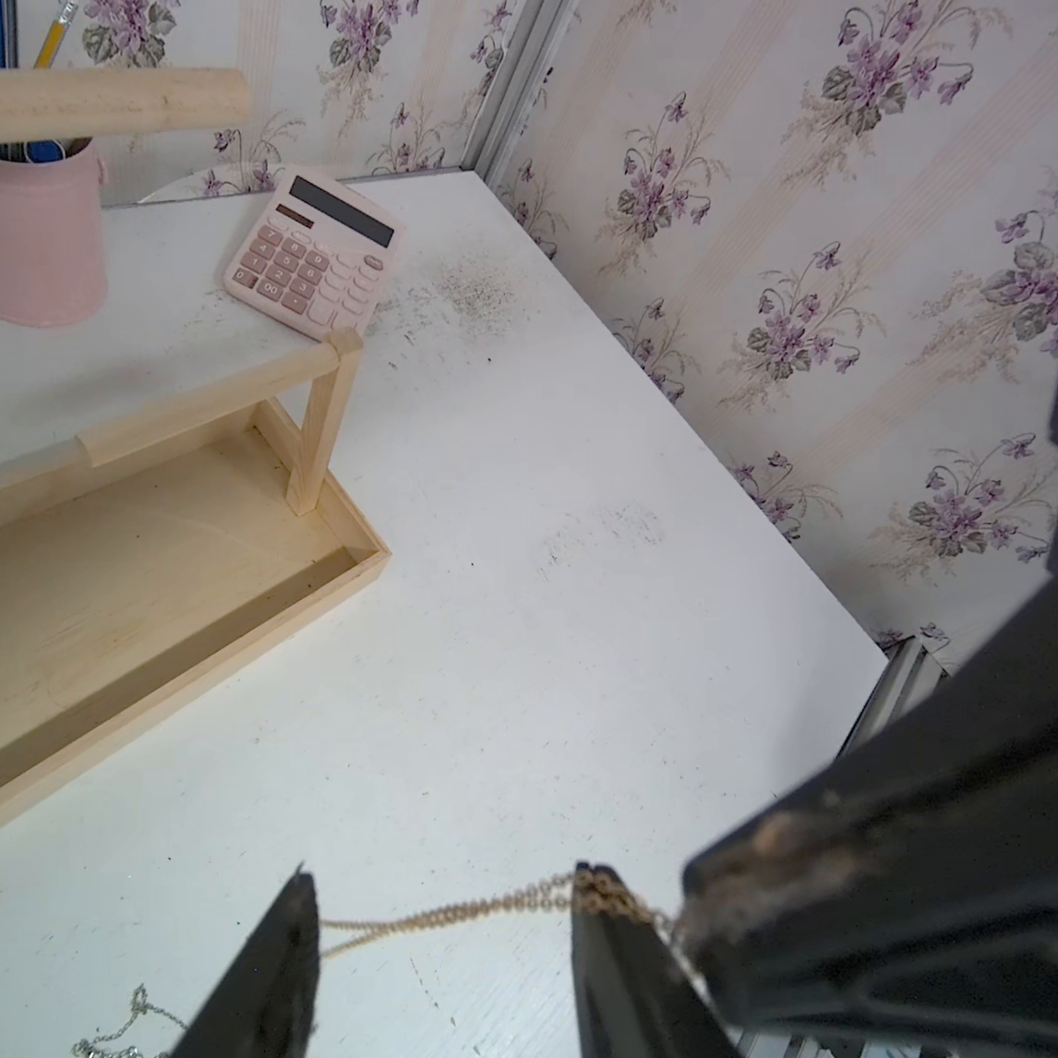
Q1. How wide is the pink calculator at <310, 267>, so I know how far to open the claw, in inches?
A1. 4.7 inches

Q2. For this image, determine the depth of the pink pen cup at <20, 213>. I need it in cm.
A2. 36.9 centimetres

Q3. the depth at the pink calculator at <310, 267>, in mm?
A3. 542 millimetres

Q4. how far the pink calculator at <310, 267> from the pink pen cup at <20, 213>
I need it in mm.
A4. 222 millimetres

